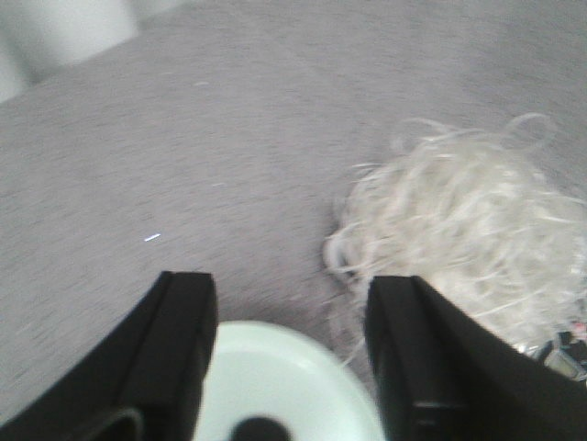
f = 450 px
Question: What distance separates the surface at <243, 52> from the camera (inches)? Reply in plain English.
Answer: The surface at <243, 52> appears at a camera distance of 18.8 in.

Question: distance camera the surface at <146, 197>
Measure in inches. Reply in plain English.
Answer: The depth of the surface at <146, 197> is 15.1 in.

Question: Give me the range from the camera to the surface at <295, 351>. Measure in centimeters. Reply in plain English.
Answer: The range from the camera to the surface at <295, 351> is 31.1 cm.

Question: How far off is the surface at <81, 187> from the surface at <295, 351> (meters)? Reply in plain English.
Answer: Going straight from the surface at <295, 351> to the surface at <81, 187> covers 0.228 m.

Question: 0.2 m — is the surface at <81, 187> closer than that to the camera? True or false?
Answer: false

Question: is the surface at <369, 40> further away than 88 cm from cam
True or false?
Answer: false

